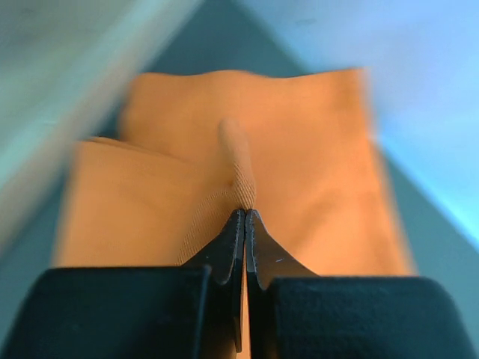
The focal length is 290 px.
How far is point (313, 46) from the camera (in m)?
0.274
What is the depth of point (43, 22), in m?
0.239
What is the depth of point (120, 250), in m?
0.204
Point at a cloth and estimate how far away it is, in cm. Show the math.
Position in the image: (293, 147)
Edges: (72, 172), (382, 172)
Size in pixels = 382 - 72 = 310 px
Real size ≈ 26.3 cm
Depth = focal length * real size / size in pixels = 290 * 26.3 / 310 = 24.6 cm
